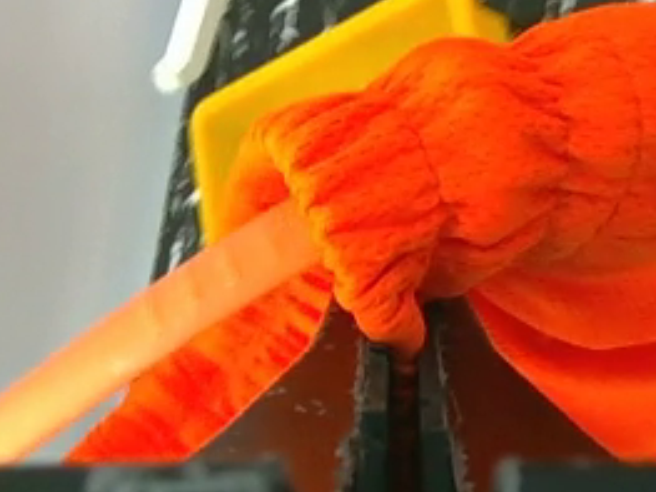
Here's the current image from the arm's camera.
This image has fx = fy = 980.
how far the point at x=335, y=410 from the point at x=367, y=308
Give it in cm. roughly 2.4 cm
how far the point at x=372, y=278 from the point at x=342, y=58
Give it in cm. roughly 51.6 cm
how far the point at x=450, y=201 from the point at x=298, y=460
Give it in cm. roughly 4.9 cm
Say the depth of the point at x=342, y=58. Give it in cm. roughly 61.8 cm
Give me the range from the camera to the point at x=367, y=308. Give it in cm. roughly 11.6 cm
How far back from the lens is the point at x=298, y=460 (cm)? roughly 8.2 cm
